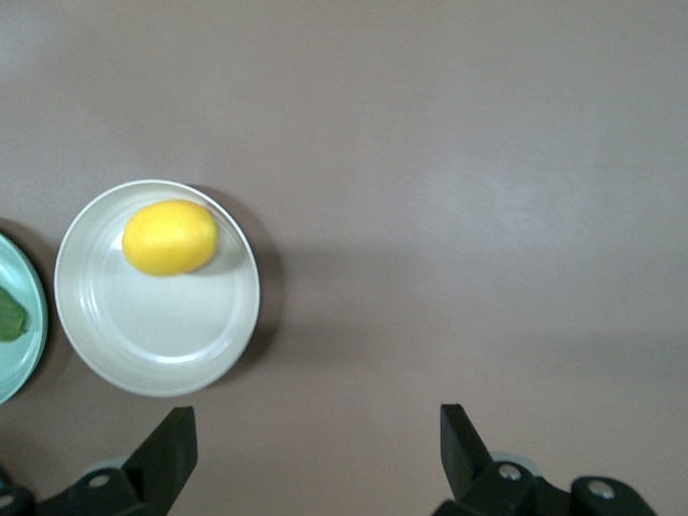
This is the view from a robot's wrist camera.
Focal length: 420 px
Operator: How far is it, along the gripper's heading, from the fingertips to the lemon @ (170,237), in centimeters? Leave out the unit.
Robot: 18.0
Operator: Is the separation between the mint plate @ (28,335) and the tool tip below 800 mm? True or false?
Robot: true
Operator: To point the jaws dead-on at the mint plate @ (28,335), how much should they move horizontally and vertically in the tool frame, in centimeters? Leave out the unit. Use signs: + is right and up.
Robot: (-30.5, -4.5)
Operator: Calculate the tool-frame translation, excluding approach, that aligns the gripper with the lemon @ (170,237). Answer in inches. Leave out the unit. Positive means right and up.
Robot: (-5.1, 2.3)
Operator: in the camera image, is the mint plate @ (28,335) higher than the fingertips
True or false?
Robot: true
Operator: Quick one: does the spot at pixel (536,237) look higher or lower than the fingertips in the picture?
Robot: higher
